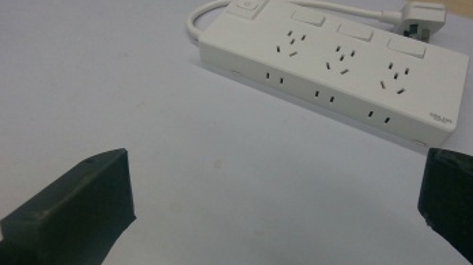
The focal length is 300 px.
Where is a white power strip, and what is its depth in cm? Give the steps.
Position in the image: (383, 78)
Endpoints: (207, 28), (459, 104)
Size in the image = sqrt((459 - 207)^2 + (104 - 28)^2) = 263 px
Actual size ≈ 21.1 cm
Distance from the camera = focal length * actual size / size in the image = 300 * 21.1 / 263 = 24.1 cm
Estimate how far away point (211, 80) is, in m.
0.263
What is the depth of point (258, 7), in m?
0.278
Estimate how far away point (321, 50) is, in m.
0.246
